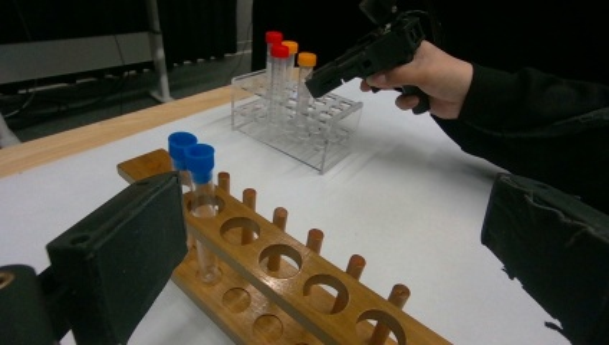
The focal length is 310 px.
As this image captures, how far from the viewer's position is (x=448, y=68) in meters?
0.34

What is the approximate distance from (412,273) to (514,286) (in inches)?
3.68

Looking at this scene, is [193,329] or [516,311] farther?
[516,311]

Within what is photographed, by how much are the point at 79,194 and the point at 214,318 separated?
0.655 ft

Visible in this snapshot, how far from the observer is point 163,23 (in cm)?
210.7

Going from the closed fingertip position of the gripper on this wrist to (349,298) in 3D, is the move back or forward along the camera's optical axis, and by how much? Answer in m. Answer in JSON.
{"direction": "forward", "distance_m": 0.039}

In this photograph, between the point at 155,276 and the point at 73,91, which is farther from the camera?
the point at 73,91

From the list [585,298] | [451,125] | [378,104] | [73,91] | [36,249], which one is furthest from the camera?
[73,91]

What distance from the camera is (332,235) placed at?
303mm

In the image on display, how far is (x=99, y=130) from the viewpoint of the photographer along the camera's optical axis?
43.9 centimetres

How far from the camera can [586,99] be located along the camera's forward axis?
31.7 cm

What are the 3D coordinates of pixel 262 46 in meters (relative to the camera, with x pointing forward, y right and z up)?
(1.548, -0.211, 0.627)

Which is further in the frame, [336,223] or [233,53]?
[233,53]

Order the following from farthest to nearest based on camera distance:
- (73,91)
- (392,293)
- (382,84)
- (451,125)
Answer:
(73,91), (451,125), (382,84), (392,293)

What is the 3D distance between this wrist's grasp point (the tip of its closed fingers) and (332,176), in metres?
0.27

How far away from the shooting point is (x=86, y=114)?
1.65m

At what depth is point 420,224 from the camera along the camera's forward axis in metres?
0.33

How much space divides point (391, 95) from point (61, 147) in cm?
55.8

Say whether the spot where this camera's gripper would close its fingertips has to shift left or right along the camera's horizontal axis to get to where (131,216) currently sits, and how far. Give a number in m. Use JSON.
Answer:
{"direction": "left", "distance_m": 0.045}

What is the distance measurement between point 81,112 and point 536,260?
6.680 ft

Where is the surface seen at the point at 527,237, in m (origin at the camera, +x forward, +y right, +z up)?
(0.073, 0.052, -0.015)

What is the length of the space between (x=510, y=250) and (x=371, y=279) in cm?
20.1

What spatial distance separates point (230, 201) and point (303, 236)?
0.12 m

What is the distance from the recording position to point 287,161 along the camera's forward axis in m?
0.40

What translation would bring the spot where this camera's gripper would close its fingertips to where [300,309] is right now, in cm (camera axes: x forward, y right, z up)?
(3.0, -1.1, -5.6)

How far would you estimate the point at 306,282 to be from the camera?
159 mm

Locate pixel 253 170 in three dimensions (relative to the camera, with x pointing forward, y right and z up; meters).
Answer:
(0.373, -0.061, 0.003)
